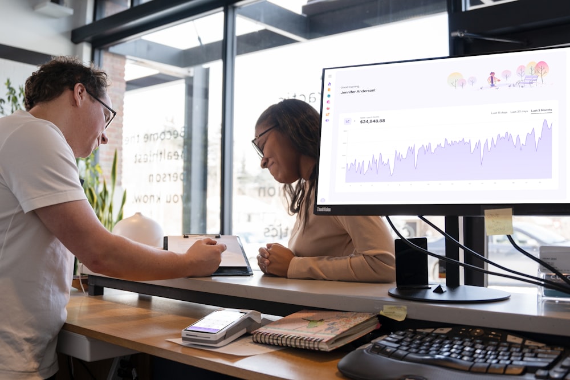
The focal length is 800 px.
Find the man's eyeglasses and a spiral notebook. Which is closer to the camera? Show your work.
Man's eyeglasses: at (106, 106), depth ≈ 208.6 cm
Spiral notebook: at (316, 329), depth ≈ 154.9 cm
Compare the depths: 154.9 < 208.6
Closer to the camera: spiral notebook
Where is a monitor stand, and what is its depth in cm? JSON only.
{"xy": [451, 280], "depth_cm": 171.8}
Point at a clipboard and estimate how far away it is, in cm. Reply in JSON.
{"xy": [228, 256], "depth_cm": 208.5}
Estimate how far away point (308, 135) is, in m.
2.20
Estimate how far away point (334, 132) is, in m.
1.73
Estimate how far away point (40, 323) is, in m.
1.80
